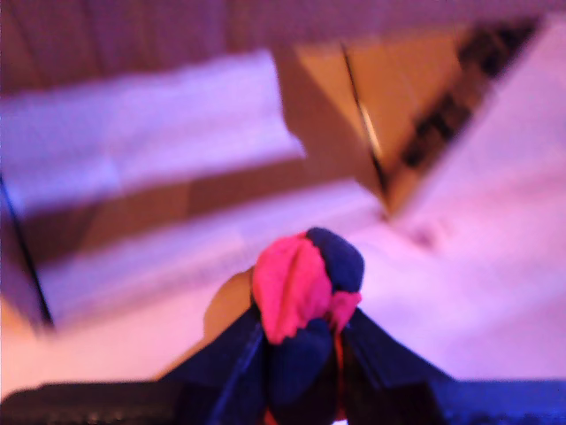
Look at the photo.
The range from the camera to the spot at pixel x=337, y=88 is 0.17 m.
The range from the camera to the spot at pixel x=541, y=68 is 0.27 m.
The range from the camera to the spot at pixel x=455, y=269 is 0.17 m.
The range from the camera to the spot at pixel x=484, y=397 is 0.05 m.
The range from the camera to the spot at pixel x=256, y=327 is 0.10 m.
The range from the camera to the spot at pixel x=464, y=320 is 0.16 m.
